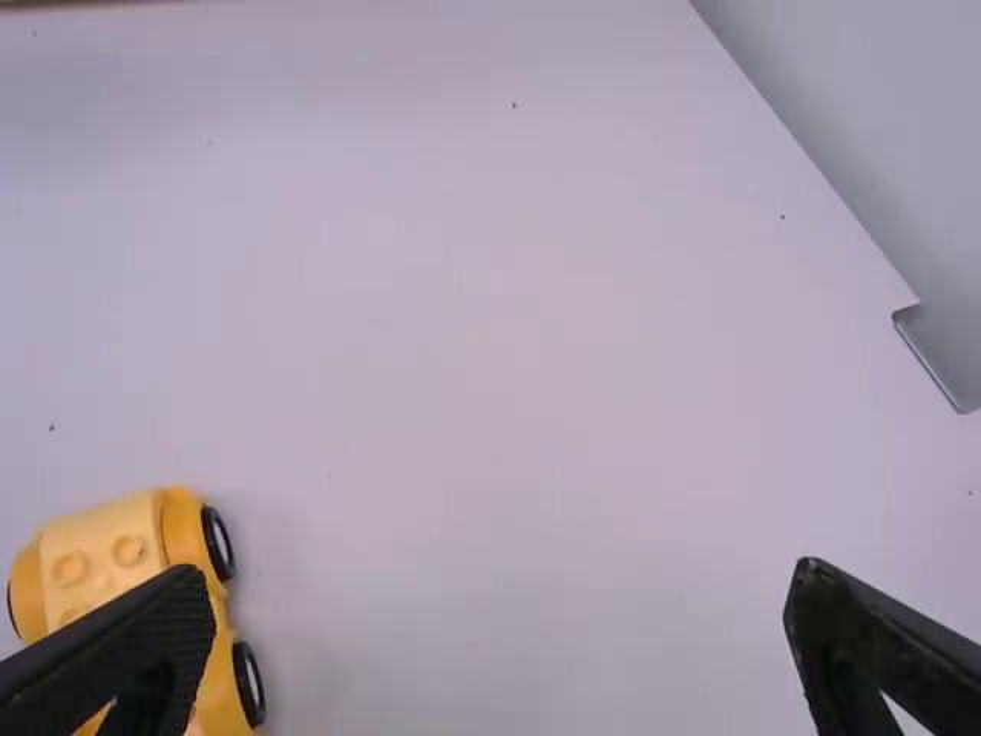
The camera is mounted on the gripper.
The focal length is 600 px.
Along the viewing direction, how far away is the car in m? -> about 0.179 m
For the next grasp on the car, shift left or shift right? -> left
